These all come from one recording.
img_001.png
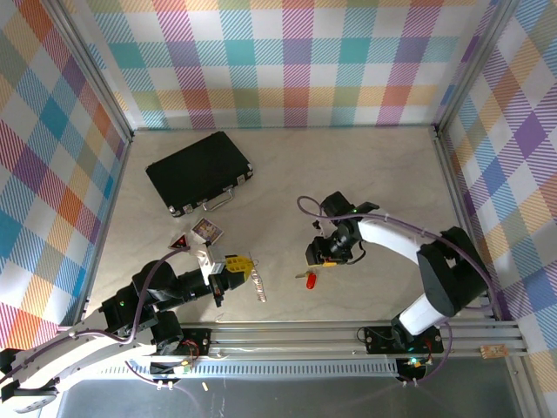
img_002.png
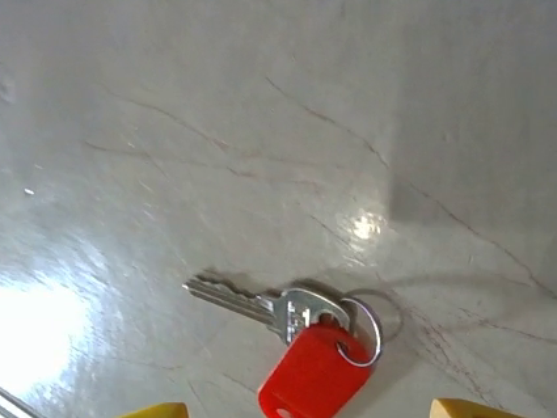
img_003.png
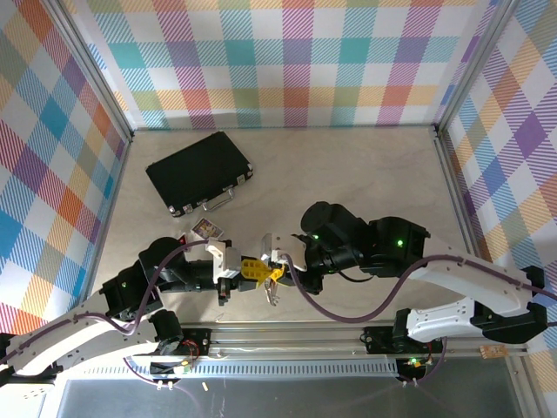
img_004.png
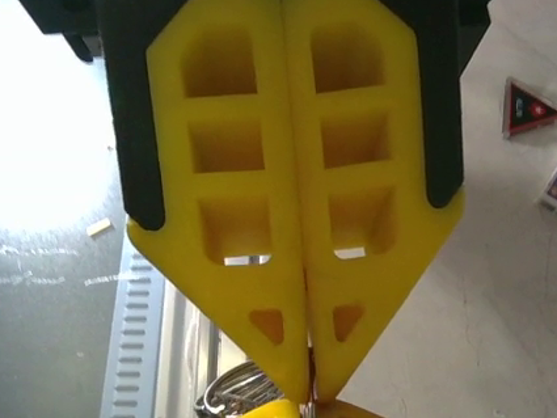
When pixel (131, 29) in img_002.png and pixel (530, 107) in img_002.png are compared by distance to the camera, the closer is pixel (530, 107) in img_002.png.
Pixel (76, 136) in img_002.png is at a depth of 157 mm.
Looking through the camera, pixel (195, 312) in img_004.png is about 416 mm away.
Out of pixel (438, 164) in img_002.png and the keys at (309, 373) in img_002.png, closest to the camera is pixel (438, 164) in img_002.png.
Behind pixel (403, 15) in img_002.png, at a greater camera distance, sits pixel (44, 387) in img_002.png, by 137 mm.
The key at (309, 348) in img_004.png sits 80 mm from the camera.
